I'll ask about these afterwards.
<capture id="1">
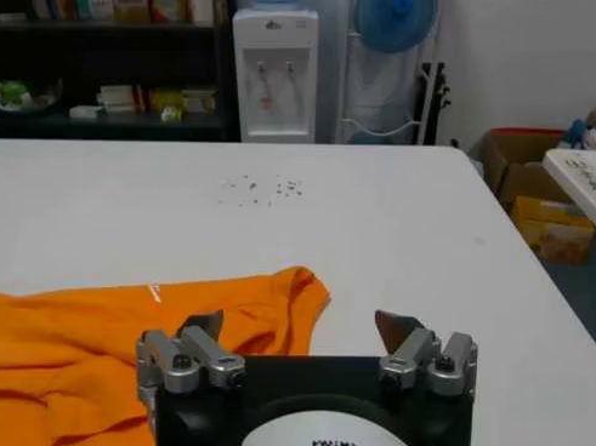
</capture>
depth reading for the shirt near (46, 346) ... 33.8 centimeters
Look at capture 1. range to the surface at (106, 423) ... 28.1 centimeters
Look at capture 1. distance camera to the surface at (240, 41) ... 138.5 centimeters
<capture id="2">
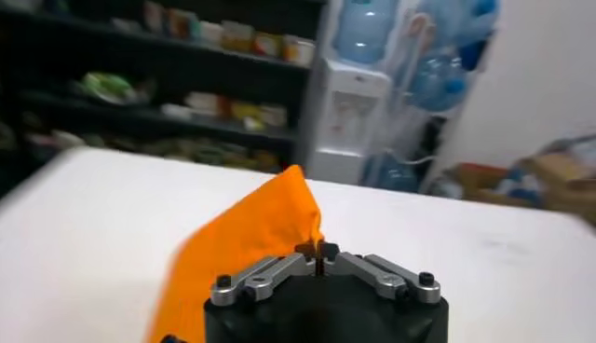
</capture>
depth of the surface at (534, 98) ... 194.1 centimeters
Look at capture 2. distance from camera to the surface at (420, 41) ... 145.4 centimeters
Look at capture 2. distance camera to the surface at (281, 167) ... 194.7 centimeters
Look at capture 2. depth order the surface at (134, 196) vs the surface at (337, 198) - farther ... The surface at (337, 198)
